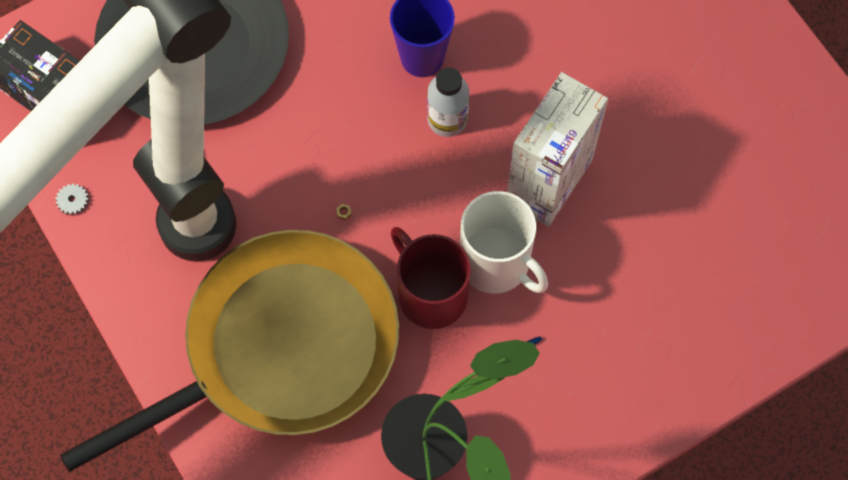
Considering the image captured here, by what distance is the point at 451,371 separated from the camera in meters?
1.778

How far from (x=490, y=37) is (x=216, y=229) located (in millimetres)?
419

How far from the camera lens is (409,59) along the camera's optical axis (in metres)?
1.854

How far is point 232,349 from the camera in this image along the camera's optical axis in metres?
1.783

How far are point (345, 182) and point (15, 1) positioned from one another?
1.237m

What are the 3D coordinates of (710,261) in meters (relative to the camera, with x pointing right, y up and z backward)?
(0.336, -0.025, -1.823)

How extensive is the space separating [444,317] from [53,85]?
0.532 meters

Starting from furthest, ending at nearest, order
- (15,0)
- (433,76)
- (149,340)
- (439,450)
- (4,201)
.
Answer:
(15,0) > (433,76) > (149,340) > (439,450) > (4,201)

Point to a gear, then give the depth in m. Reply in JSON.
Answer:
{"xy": [69, 194], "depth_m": 1.843}

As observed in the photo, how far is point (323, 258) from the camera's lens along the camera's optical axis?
1807 mm

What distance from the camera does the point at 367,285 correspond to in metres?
1.791

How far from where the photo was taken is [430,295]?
180.5 centimetres

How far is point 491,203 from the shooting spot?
5.766 feet

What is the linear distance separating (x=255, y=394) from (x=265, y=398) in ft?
0.041

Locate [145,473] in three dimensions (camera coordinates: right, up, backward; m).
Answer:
(-0.456, -0.382, -2.546)

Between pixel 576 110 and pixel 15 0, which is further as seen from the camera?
pixel 15 0

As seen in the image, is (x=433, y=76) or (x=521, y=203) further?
(x=433, y=76)

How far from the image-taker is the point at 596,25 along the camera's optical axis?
6.327 ft

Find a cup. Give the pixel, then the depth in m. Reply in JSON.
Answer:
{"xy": [422, 29], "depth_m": 1.899}
